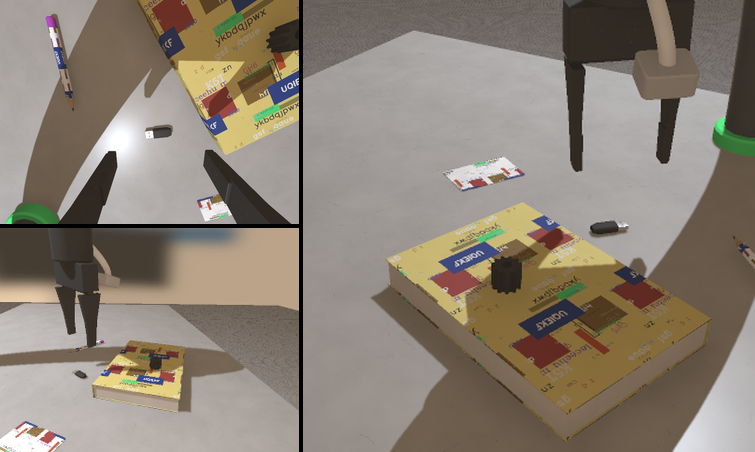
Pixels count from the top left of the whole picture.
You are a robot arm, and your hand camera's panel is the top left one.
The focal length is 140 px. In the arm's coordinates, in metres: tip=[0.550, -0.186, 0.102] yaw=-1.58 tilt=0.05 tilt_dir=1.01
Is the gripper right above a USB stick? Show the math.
USB stick: pixel (158, 133)
Where the gripper would land: (158, 124)
Offset right in the image ≈ 0.001 m
Offset up in the image ≈ -0.010 m
Image right, in the arm's axes = (cos(yaw), sin(yaw)) = (cos(-1.58), sin(-1.58)) = (-0.009, -1.000)
Image up, in the arm's axes = (-sin(yaw), cos(yaw)) = (1.000, -0.009)
Move = offset right × image right + offset up × image up = 0.001 × (-0.009, -1.000) + (-0.010) × (1.000, -0.009) = (-0.010, -0.001) m
Target = tip + move = (0.550, -0.186) + (-0.010, -0.001) = (0.540, -0.187) m
Length of the move = √((-0.010)² + (-0.001)²) = 0.010 m
Lined up (within 0.02 m)? 0.010 < 0.02, so yes
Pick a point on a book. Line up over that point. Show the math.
Book: pixel (230, 63)
Where the gripper would land: (158, 124)
Offset right in the image ≈ 0.081 m
Offset up in the image ≈ 0.086 m
Image right, in the arm's axes = (cos(yaw), sin(yaw)) = (cos(-1.58), sin(-1.58)) = (-0.009, -1.000)
Image up, in the arm's axes = (-sin(yaw), cos(yaw)) = (1.000, -0.009)
Move = offset right × image right + offset up × image up = 0.081 × (-0.009, -1.000) + 0.086 × (1.000, -0.009) = (0.085, -0.082) m
Target = tip + move = (0.550, -0.186) + (0.085, -0.082) = (0.635, -0.268) m
Length of the move = √(0.085² + (-0.082)²) = 0.118 m
Lined up before the move (within 0.02 m)? 0.118 ≥ 0.02, so no
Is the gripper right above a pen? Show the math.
Pen: pixel (60, 59)
Where the gripper would land: (158, 124)
Offset right in the image ≈ -0.129 m
Offset up in the image ≈ 0.095 m
Image right, in the arm's axes = (cos(yaw), sin(yaw)) = (cos(-1.58), sin(-1.58)) = (-0.009, -1.000)
Image up, in the arm's axes = (-sin(yaw), cos(yaw)) = (1.000, -0.009)
Move = offset right × image right + offset up × image up = -0.129 × (-0.009, -1.000) + 0.095 × (1.000, -0.009) = (0.096, 0.128) m
Target = tip + move = (0.550, -0.186) + (0.096, 0.128) = (0.646, -0.058) m
Length of the move = √(0.096² + 0.128²) = 0.160 m
Lined up (within 0.02 m)? 0.160 ≥ 0.02, so no
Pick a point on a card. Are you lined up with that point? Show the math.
Card: pixel (213, 207)
Where the gripper would land: (158, 124)
Offset right in the image ≈ 0.103 m
Offset up in the image ≈ -0.160 m
Image right, in the arm's axes = (cos(yaw), sin(yaw)) = (cos(-1.58), sin(-1.58)) = (-0.009, -1.000)
Image up, in the arm's axes = (-sin(yaw), cos(yaw)) = (1.000, -0.009)
Move = offset right × image right + offset up × image up = 0.103 × (-0.009, -1.000) + (-0.160) × (1.000, -0.009) = (-0.161, -0.102) m
Target = tip + move = (0.550, -0.186) + (-0.161, -0.102) = (0.389, -0.288) m
Length of the move = √((-0.161)² + (-0.102)²) = 0.191 m
Lined up (within 0.02 m)? 0.191 ≥ 0.02, so no
